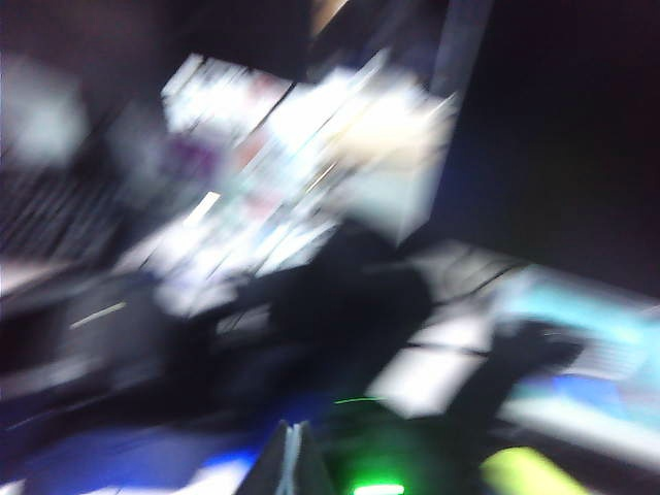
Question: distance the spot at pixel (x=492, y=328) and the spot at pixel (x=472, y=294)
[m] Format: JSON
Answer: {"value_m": 0.164}

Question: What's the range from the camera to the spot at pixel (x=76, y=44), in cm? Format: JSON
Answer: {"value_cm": 62.1}

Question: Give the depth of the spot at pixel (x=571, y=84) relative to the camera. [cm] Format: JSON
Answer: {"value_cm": 38.1}

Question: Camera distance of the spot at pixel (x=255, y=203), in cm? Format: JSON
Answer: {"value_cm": 83.1}

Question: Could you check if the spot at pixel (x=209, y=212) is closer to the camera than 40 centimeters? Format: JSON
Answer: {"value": false}

